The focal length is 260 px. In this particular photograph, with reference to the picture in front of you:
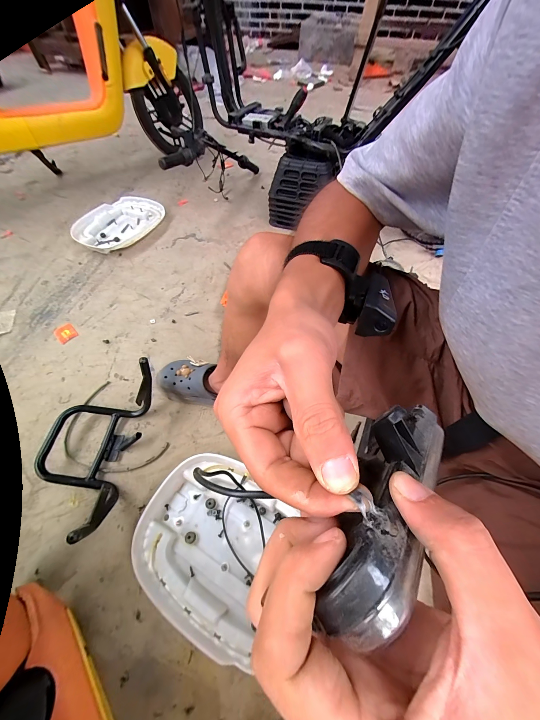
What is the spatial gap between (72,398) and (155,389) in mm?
213

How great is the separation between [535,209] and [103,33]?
4.028ft

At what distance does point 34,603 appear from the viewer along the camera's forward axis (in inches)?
12.78

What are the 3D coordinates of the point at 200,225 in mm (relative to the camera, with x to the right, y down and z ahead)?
(-288, -557, 1059)

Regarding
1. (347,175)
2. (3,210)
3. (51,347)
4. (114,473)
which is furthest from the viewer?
(3,210)

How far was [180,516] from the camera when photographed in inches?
20.90

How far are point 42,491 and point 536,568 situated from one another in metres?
0.808

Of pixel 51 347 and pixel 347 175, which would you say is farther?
pixel 51 347

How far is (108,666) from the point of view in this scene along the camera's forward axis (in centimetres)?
42.4

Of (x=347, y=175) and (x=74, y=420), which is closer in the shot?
(x=347, y=175)

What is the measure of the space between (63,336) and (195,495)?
628mm

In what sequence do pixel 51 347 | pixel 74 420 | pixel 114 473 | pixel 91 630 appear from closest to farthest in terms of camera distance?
pixel 91 630, pixel 114 473, pixel 74 420, pixel 51 347

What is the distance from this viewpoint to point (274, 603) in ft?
0.283

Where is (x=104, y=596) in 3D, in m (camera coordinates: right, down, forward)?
(-0.305, 0.438, 0.472)

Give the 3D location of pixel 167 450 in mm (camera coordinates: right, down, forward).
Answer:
(-243, 214, 605)

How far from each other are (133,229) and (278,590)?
122.4cm

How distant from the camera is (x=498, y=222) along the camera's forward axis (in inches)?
6.98

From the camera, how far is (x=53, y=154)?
1.241 m

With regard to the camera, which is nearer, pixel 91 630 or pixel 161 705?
pixel 161 705

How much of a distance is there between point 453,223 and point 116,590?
74.2 cm

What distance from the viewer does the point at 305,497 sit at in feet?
0.357

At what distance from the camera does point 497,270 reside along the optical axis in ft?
0.616

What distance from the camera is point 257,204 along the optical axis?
3.826 ft
